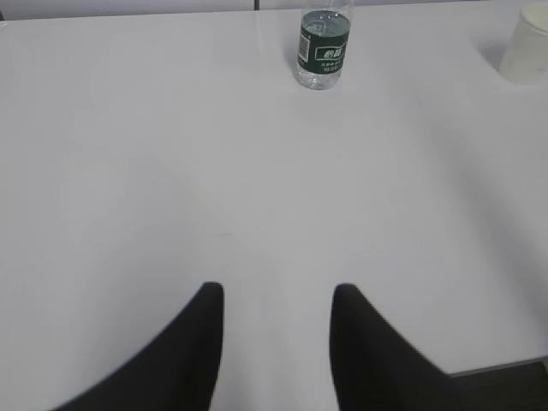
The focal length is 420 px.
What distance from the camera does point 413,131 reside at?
510mm

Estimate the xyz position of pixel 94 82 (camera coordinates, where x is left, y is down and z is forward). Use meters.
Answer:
(0.232, -0.140, 0.548)

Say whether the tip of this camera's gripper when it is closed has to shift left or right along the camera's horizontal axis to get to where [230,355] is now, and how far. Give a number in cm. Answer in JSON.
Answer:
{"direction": "left", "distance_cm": 3.6}

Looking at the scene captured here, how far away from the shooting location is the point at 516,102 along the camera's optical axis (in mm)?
553

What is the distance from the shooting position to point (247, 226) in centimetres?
40.9

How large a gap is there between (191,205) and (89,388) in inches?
7.03

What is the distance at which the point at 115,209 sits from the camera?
16.40 inches

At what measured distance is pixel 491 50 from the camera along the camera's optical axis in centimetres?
63.4

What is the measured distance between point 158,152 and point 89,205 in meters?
0.094

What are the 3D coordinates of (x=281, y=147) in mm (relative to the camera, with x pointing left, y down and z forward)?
(-8, -50, 483)

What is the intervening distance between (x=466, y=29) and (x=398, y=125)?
28.0 cm

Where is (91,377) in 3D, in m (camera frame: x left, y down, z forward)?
(0.136, 0.138, 0.315)

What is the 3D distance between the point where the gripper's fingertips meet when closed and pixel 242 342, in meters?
0.234

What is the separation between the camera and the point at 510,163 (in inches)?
18.85

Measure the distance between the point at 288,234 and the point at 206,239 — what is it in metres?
0.078

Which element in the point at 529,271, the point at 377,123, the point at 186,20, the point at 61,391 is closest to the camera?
the point at 61,391

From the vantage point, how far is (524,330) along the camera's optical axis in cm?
35.0

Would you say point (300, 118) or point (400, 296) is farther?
point (300, 118)

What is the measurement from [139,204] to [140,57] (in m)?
0.264

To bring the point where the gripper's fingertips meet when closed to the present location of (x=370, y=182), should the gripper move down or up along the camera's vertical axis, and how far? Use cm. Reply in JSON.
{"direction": "up", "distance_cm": 4.1}

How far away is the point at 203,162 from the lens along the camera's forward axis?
18.20 inches

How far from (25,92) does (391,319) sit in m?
0.499

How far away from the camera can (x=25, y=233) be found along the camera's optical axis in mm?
394

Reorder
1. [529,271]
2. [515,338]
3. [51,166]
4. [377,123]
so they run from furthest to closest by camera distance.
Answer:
[377,123] > [51,166] > [529,271] > [515,338]

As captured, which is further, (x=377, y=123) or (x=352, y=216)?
(x=377, y=123)

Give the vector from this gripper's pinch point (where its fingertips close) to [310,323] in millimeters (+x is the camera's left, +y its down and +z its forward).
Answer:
(-28, 77, 227)

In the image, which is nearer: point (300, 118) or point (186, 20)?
point (300, 118)
